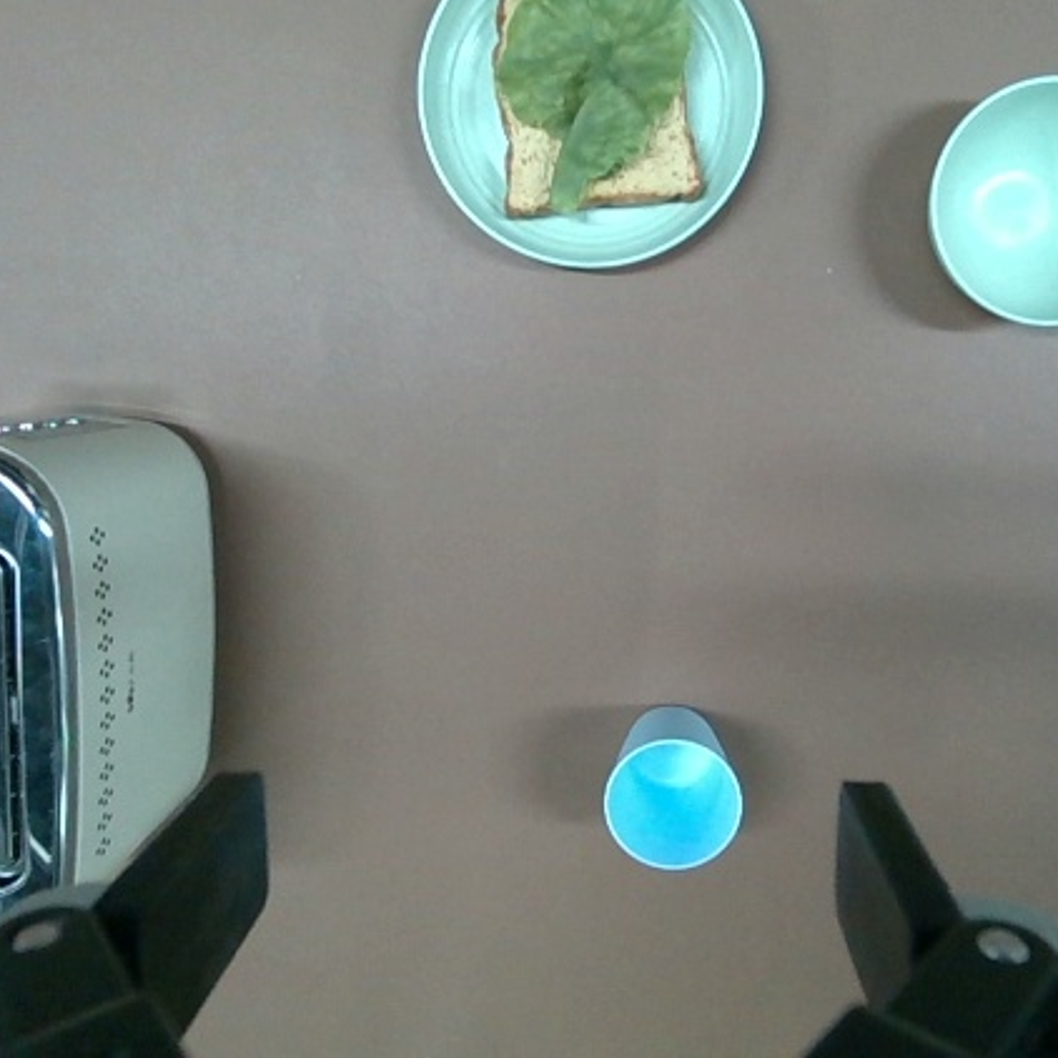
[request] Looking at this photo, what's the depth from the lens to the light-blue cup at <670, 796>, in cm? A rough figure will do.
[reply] Somewhere near 60 centimeters.
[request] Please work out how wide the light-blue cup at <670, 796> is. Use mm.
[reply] Maybe 78 millimeters.
